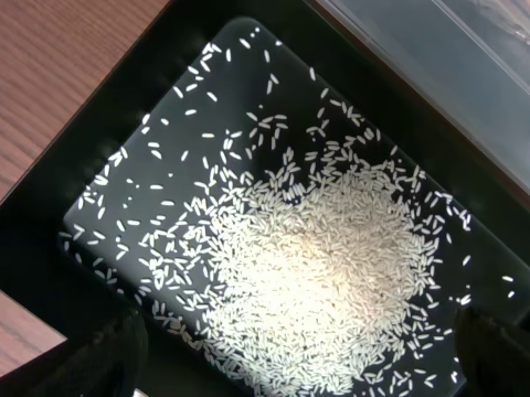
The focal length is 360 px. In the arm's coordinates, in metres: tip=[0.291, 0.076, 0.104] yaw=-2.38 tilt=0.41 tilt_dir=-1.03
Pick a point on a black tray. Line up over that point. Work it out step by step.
Black tray: pixel (41, 254)
Spot straight below the gripper: (277, 248)
Offset right in the picture: about -0.129 m
Offset up in the picture: about -0.003 m
Picture right, in the arm's axes = (cos(yaw), sin(yaw)) = (cos(-2.38), sin(-2.38)) = (-0.724, -0.690)
Picture up, in the arm's axes = (-sin(yaw), cos(yaw)) = (0.690, -0.724)
Move = offset right * picture right + offset up * picture up = -0.129 * (-0.724, -0.690) + (-0.003) * (0.690, -0.724) = (0.091, 0.091) m
Target = tip + move = (0.291, 0.076) + (0.091, 0.091) = (0.382, 0.167) m
Distance to move = sqrt(0.091^2 + 0.091^2) = 0.129 m
Lined up before moving (within 0.02 m)? 0.129 >= 0.02, so no
